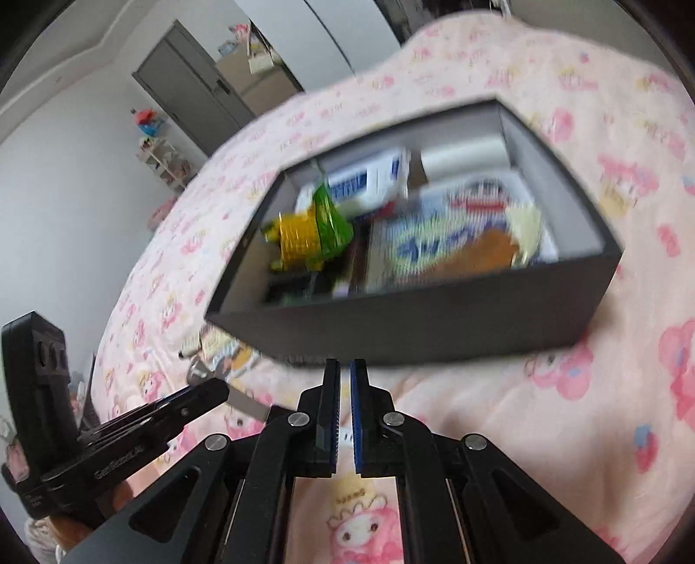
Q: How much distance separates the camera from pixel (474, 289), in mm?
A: Close to 116 millimeters.
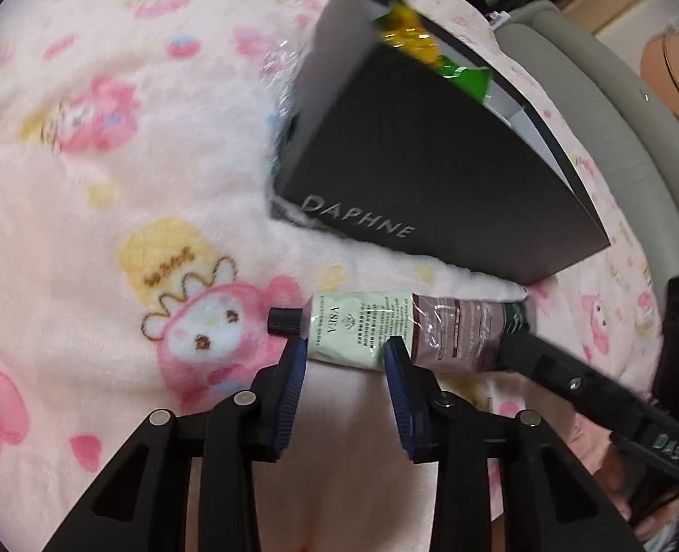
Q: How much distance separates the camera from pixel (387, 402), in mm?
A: Close to 147 millimeters.
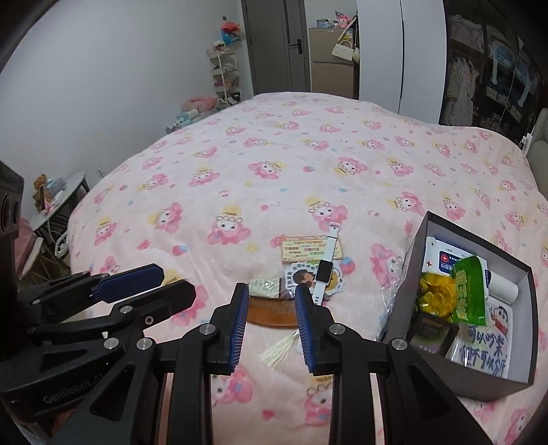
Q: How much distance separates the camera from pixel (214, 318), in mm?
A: Close to 87 millimeters.
